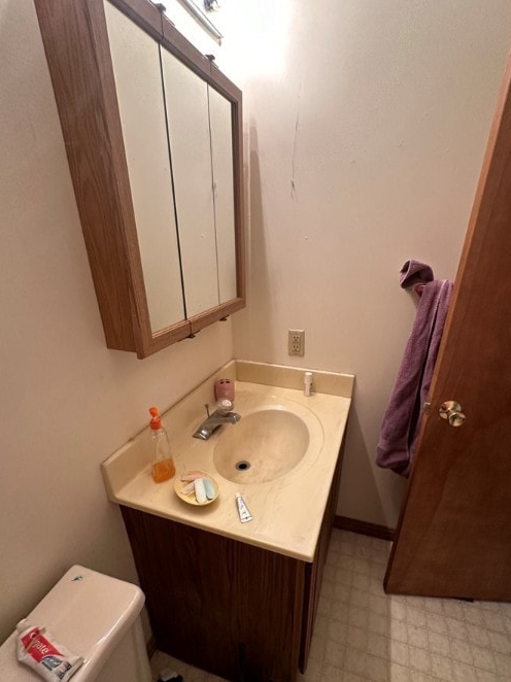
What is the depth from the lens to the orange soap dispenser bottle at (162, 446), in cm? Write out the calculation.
Edges: (156, 407), (159, 483)
Actual size across the view ≈ 21.4 cm
Size in pixels = sqrt((159 - 156)^2 + (483 - 407)^2) = 76 px
Focal length ≈ 300 px
Distance = focal length * actual size / size in pixels = 300 * 21.4 / 76 = 84.5 cm
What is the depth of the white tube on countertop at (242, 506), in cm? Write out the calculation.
Edges: (236, 494), (248, 522)
Actual size across the view ≈ 7.7 cm
Size in pixels = sqrt((248 - 236)^2 + (522 - 494)^2) = 30 px
Distance = focal length * actual size / size in pixels = 300 * 7.7 / 30 = 77.0 cm
